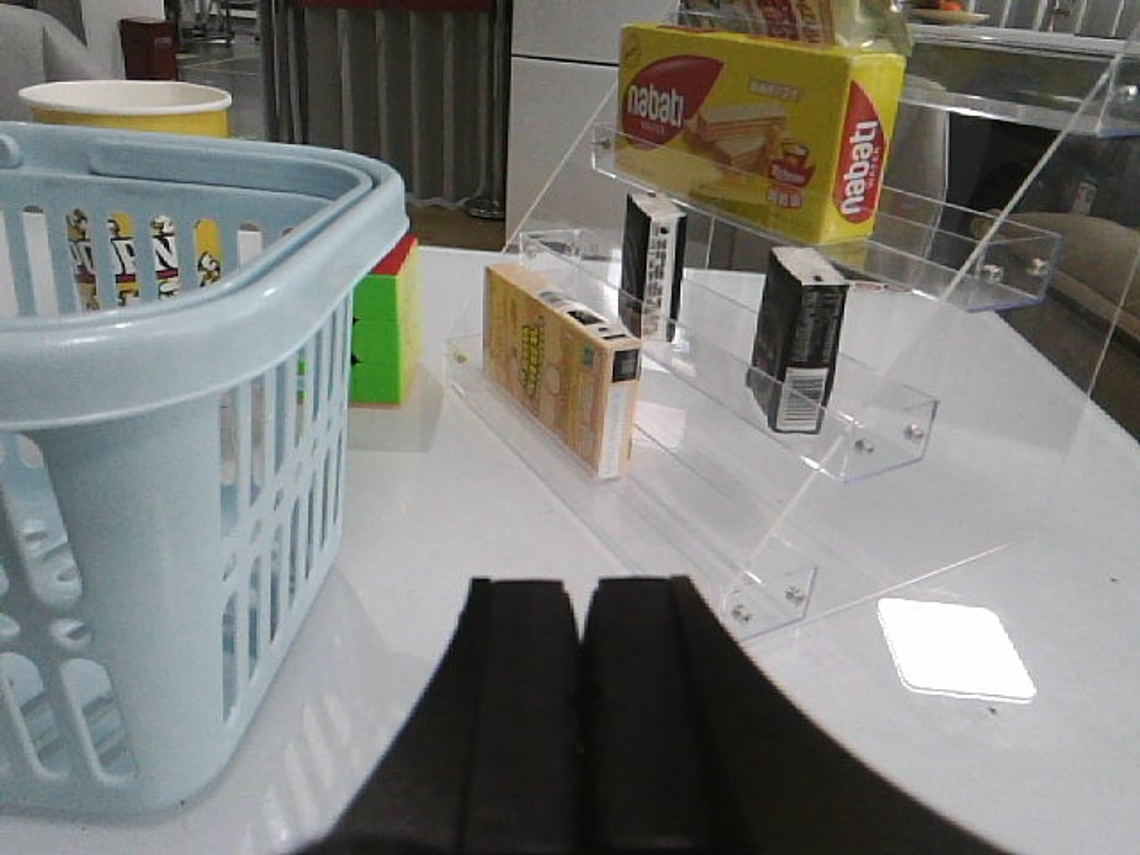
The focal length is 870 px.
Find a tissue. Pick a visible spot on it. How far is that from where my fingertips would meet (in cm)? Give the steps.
Where the fingertips would meet: at (587, 647), depth ≈ 11.7 cm
Tissue: at (795, 341), depth ≈ 38.3 cm
Ahead = object depth - fingertip depth = 38.3 - 11.7 = 26.6 cm
Right of the fingertips ≈ 9.8 cm
Down from the fingertips ≈ -6.1 cm
Straight-line distance = √(ahead² + right² + down²) = √(26.6² + 9.8² + (-6.1)²) = 29.0 cm
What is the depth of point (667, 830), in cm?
6.8
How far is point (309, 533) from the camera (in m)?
0.359
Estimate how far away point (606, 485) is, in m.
0.500
